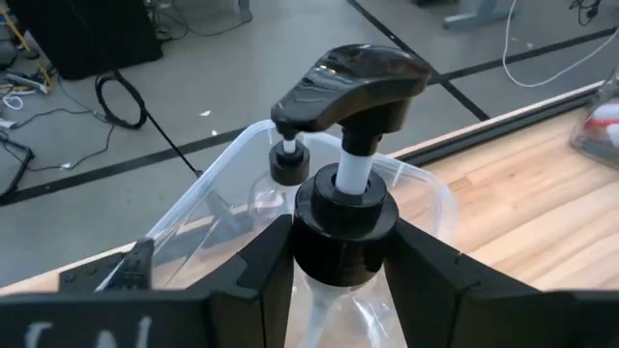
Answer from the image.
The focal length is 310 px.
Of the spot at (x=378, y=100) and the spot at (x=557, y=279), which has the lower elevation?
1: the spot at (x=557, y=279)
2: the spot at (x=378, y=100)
1
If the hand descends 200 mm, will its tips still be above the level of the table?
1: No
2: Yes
2
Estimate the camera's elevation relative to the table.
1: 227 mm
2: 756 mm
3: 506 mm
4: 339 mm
4
